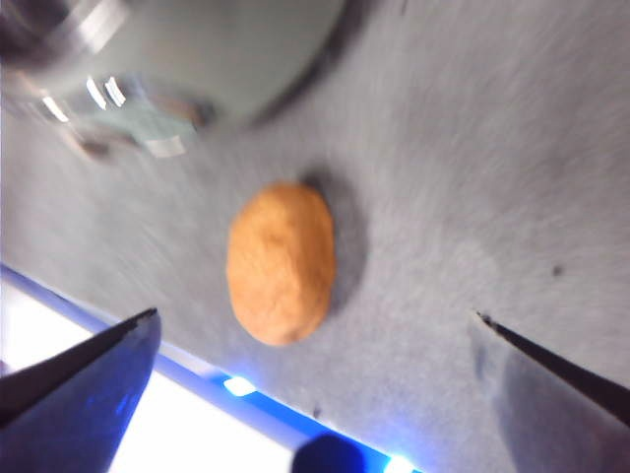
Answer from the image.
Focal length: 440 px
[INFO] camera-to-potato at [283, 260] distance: 0.239 meters
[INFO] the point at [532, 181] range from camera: 0.226 meters
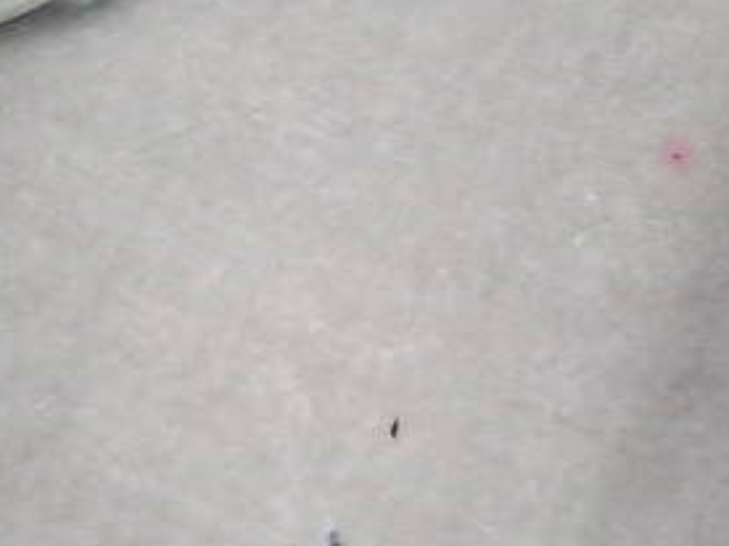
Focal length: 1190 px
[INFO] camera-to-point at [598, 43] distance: 0.417 meters
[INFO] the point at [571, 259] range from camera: 0.397 meters
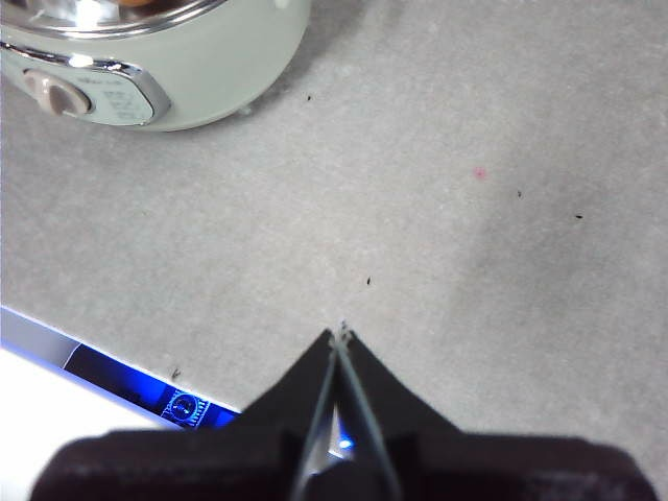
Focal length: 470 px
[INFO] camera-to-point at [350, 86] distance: 0.413 meters
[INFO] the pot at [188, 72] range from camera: 0.306 meters
